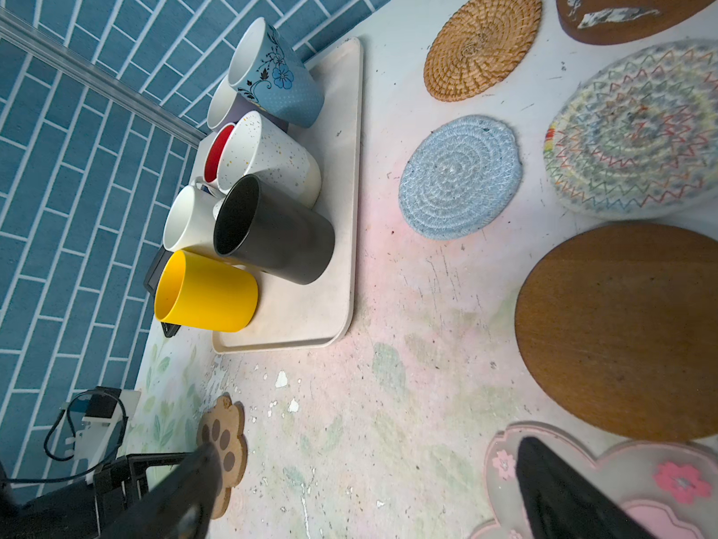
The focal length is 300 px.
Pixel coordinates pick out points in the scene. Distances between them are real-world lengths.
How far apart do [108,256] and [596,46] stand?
2.794 ft

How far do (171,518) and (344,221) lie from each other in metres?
0.293

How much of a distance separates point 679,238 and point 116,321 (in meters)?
0.877

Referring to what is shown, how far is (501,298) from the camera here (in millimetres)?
216

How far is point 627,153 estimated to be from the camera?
0.187m

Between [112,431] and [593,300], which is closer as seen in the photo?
[593,300]

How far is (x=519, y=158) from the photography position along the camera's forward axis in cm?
23.3

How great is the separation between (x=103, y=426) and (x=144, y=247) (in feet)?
1.596

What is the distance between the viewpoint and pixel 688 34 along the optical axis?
0.189 metres

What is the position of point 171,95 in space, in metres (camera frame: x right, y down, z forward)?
(-0.416, -0.362, 0.700)

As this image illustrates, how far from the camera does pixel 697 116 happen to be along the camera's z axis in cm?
17.0

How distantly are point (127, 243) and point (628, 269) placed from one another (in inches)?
33.76

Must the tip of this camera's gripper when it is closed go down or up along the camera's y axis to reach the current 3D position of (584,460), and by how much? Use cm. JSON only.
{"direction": "down", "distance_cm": 4.7}

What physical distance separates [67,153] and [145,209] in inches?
6.14

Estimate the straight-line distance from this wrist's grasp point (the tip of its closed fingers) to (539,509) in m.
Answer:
0.050

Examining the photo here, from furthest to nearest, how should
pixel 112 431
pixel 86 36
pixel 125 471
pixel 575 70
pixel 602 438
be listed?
1. pixel 86 36
2. pixel 112 431
3. pixel 125 471
4. pixel 575 70
5. pixel 602 438

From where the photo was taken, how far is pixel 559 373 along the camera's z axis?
175mm

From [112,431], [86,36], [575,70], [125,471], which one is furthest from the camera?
[86,36]

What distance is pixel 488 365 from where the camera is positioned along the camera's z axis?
0.209 meters

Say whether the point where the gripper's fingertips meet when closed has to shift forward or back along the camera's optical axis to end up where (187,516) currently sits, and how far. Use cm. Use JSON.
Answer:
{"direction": "back", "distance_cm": 1.7}

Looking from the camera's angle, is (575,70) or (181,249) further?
(181,249)

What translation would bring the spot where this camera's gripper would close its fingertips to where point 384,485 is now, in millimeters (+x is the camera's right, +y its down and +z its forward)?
(19, 106, 142)

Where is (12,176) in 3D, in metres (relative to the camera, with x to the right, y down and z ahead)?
(-0.630, -0.158, 0.573)

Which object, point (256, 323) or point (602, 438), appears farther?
point (256, 323)

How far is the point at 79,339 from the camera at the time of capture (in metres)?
0.623

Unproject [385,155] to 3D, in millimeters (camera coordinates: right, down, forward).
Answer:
(30, -114, 332)

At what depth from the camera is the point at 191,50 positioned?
1.904 feet
